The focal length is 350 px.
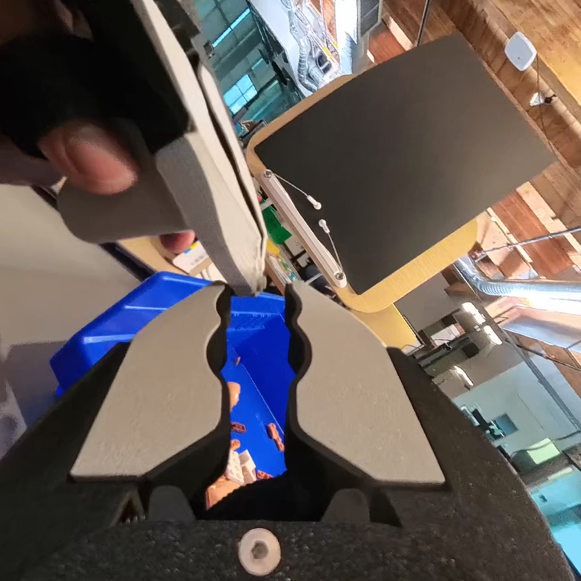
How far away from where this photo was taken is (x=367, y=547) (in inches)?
1.97

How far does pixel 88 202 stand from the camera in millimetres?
112

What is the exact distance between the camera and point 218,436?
68mm

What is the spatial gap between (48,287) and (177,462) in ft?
0.779

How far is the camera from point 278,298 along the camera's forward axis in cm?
37.5

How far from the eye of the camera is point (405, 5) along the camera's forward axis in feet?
14.214

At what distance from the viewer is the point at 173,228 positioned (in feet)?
0.369

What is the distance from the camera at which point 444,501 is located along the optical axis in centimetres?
6.2

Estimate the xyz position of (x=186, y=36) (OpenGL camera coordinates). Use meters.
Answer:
(-0.041, 0.096, -0.134)

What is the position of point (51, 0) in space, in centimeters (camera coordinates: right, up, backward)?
(-6.6, 7.9, -9.4)

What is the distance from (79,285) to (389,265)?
42.0cm

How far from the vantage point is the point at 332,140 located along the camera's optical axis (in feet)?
1.861

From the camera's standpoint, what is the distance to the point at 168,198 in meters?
0.109

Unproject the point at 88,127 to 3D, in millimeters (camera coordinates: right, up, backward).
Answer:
(-56, 45, -94)
